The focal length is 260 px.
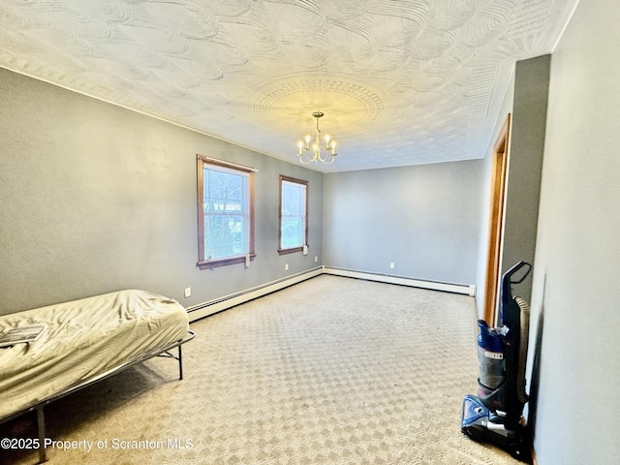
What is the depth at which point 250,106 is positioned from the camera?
2.49m

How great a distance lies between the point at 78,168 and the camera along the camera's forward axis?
2.32m

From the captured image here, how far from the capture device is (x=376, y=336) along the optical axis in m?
2.97

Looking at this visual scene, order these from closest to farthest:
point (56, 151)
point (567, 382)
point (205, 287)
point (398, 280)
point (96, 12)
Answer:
point (567, 382) → point (96, 12) → point (56, 151) → point (205, 287) → point (398, 280)

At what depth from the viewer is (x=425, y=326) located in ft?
10.6

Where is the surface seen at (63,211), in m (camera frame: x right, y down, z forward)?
(-2.12, -0.18, 2.24)

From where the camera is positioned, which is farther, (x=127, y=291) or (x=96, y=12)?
(x=127, y=291)

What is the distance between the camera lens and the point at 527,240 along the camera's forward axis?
172cm

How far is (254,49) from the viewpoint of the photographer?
1.65 m

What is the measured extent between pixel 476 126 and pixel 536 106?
1.42 metres

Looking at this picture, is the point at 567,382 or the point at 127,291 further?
the point at 127,291

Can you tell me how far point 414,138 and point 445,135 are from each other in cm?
36

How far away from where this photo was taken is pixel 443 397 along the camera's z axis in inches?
77.0

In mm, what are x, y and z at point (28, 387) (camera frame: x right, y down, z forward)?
(-1504, 831, 1390)

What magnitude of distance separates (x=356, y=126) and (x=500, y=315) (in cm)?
229

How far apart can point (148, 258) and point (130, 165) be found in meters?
1.00

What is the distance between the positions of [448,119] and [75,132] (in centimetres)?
358

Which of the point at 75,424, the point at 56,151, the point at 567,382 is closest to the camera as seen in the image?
the point at 567,382

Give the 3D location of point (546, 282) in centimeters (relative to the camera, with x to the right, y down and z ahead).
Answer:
(128, 27, 140)

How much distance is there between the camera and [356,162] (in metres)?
4.89

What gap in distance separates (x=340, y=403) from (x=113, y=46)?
2842mm

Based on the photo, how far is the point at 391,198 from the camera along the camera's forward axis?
5254 mm

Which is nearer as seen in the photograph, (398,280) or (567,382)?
(567,382)
